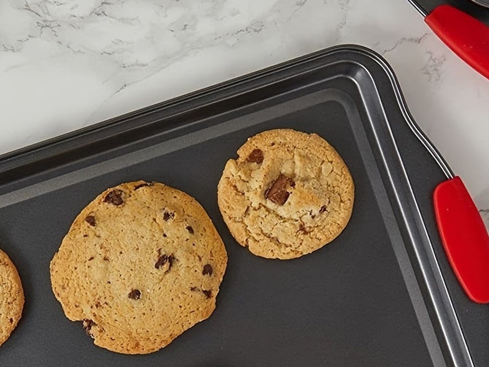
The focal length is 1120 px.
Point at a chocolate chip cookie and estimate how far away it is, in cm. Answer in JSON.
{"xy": [139, 267], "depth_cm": 58.3}
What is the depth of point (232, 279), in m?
0.595
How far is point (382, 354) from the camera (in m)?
0.594
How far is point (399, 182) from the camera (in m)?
0.596
